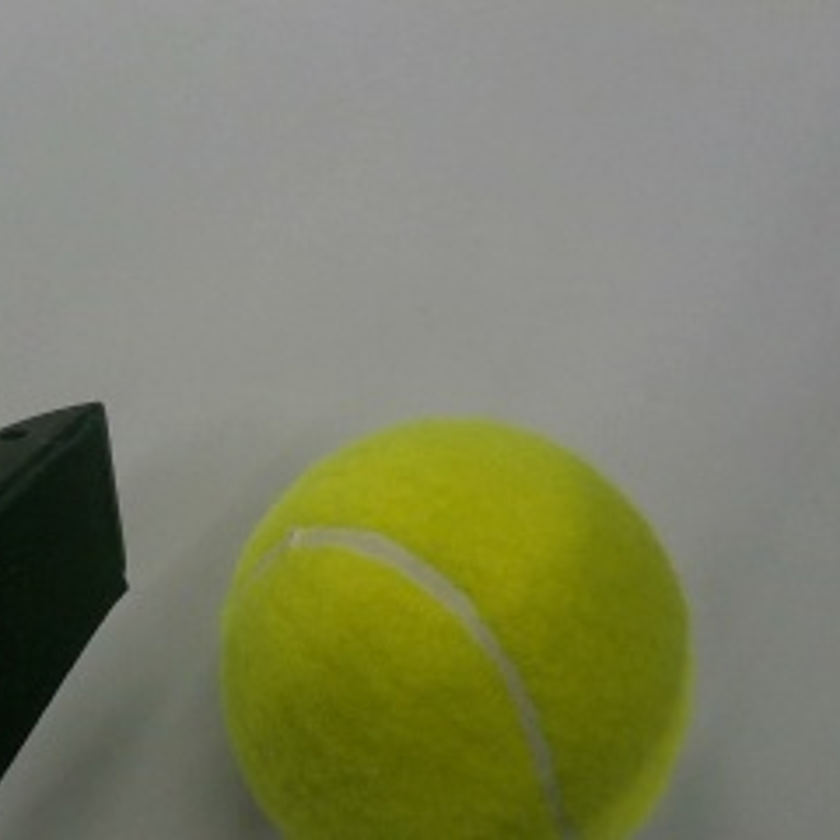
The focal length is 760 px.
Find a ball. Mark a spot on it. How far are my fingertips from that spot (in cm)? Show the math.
Where the fingertips would meet: at (477, 434), depth ≈ 11.2 cm
Ball: at (456, 638), depth ≈ 8.3 cm
Forward = object depth - fingertip depth = 8.3 - 11.2 = -2.9 cm
Right of the fingertips ≈ -0.5 cm
Down from the fingertips ≈ 2.2 cm
Distance = √(forward² + right² + down²) = √((-2.9)² + (-0.5)² + 2.2²) = 3.7 cm
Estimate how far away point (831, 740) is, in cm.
15.8
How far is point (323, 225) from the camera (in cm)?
17.3
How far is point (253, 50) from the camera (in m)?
0.186
